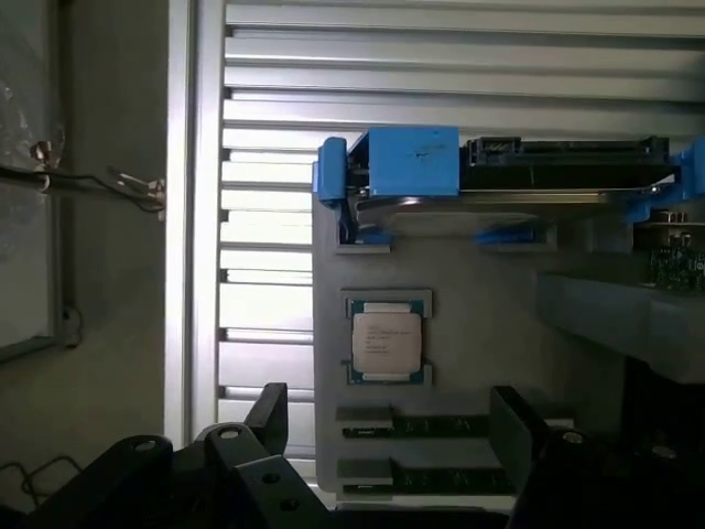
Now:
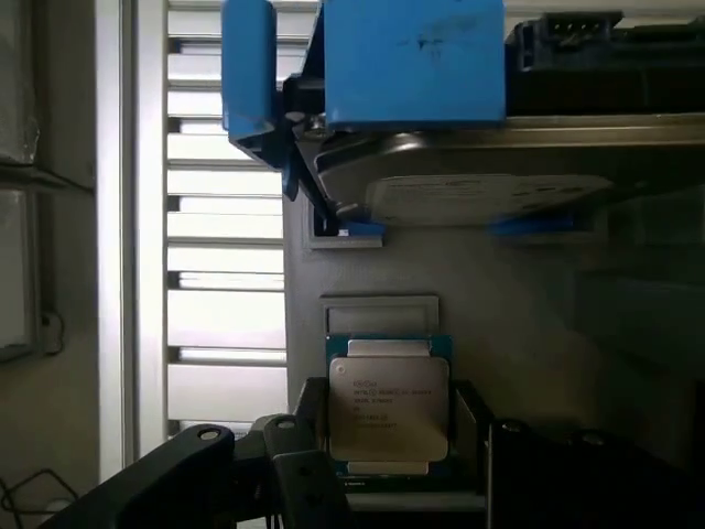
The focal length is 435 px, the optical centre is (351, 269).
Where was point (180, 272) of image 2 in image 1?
[227, 270]
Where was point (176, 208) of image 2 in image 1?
[226, 219]
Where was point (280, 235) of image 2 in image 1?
[310, 241]
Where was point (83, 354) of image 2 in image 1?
[100, 347]
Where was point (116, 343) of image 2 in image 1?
[178, 325]
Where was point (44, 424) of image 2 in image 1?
[63, 413]
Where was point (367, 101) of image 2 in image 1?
[390, 184]
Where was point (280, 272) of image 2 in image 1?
[309, 270]
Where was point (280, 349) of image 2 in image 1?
[308, 331]
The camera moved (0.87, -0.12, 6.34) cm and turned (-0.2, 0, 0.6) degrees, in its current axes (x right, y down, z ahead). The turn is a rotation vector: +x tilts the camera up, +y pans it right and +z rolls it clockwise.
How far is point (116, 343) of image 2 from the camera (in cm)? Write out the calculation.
In image 1: (178, 325)
Lens distortion: small
Without the rotation = (178, 325) rotated by (0.2, 0, -0.6) degrees = (179, 325)
Disparity in x = 179 - 116 = 63 px
Pixels from centre = 179 - 351 = -172 px
Depth = (focal length × move right - pixels from centre × move ahead) / disparity = (435 × 0.87 - (-172) × 6.34) / 63 = (378.45 - (-1090.48)) / 63 = 1468.93 / 63 = 23.3 cm
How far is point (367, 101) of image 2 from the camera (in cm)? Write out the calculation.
In image 1: (390, 184)
Lens distortion: small
Without the rotation = (390, 184) rotated by (0.2, 0, -0.6) degrees = (389, 182)
Disparity in y = 182 - 101 = 81 px
Pixels from centre = 182 - 269 = -87 px
Depth = (focal length × move down - pixels from centre × move ahead) / disparity = (435 × (-0.12) - (-87) × 6.34) / 81 = (-52.2 - (-551.58)) / 81 = 499.38 / 81 = 6.2 cm
